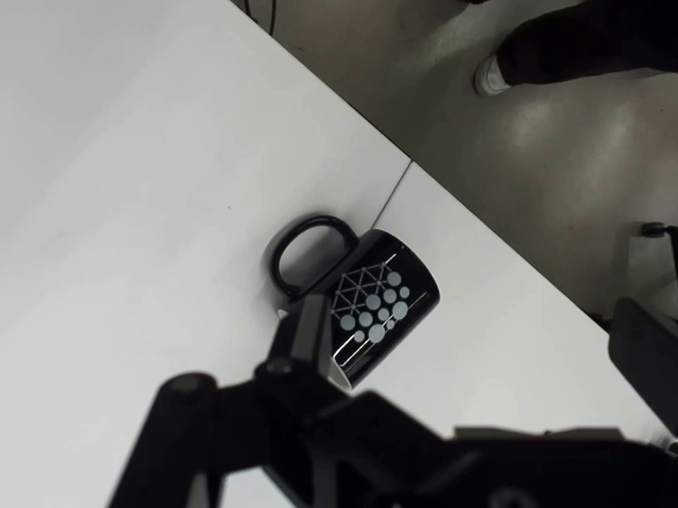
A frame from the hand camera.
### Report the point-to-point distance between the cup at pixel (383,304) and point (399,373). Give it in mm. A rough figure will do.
137 millimeters

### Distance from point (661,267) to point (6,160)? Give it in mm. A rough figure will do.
2119 millimeters

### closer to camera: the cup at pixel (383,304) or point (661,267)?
the cup at pixel (383,304)

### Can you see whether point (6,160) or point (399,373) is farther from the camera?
point (399,373)

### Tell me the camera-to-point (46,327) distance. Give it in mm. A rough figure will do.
356 millimeters

